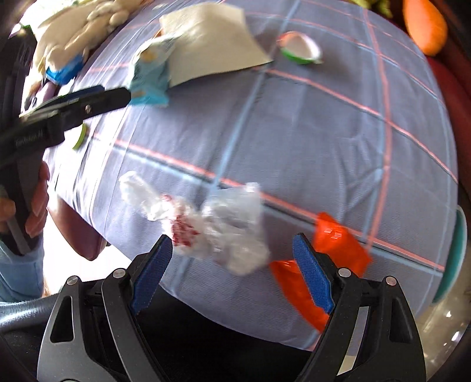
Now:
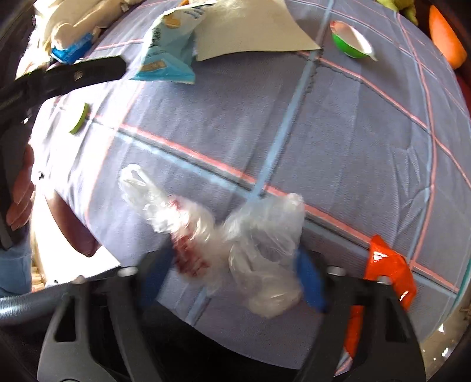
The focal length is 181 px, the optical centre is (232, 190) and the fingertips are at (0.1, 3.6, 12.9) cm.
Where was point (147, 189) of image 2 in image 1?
[144, 188]
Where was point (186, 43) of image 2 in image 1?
[161, 71]
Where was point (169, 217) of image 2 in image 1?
[163, 207]
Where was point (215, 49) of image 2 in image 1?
[184, 75]
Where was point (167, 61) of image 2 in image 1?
[147, 89]
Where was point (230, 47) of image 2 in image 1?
[196, 72]
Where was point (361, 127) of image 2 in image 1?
[304, 124]
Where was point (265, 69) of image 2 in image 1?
[224, 86]
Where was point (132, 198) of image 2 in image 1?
[131, 197]
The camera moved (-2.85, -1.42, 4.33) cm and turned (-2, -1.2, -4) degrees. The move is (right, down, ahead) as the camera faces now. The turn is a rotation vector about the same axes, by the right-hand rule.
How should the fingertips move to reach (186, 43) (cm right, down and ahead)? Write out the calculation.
Same point in image 1: (161, 71)
Lens distortion: too large to triangulate
Estimated depth ≈ 12.5 cm
Right of the camera ≈ -4.4 cm
Down from the camera ≈ -13.8 cm
From the fingertips = (right, down, depth) - fingertips = (-4.4, -13.8, 12.5) - (0.1, 3.6, 12.9) = (-4.5, -17.4, -0.4) cm
Would the fingertips close on that exact spot? no
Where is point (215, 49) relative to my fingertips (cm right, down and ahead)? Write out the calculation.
Same point in image 1: (184, 75)
Lens distortion: too large to triangulate
Estimated depth ≈ 12.8 cm
Right of the camera ≈ -1.5 cm
Down from the camera ≈ -12.8 cm
From the fingertips = (right, down, depth) - fingertips = (-1.5, -12.8, 12.8) - (0.1, 3.6, 12.9) = (-1.6, -16.4, -0.1) cm
Would the fingertips close on that exact spot? no
